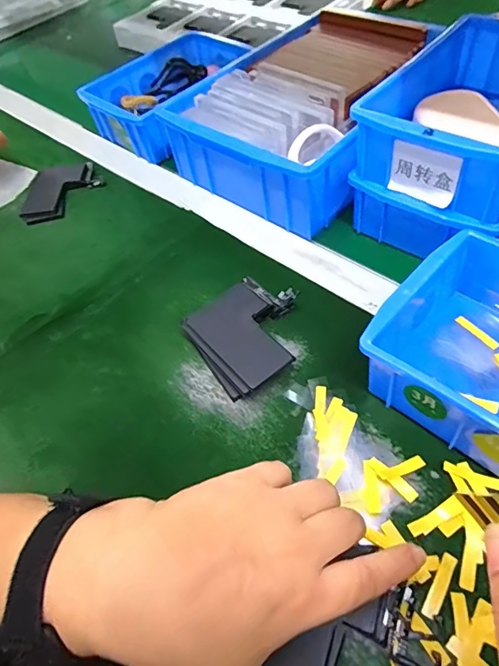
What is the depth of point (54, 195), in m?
0.522
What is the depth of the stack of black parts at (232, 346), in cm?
36.5
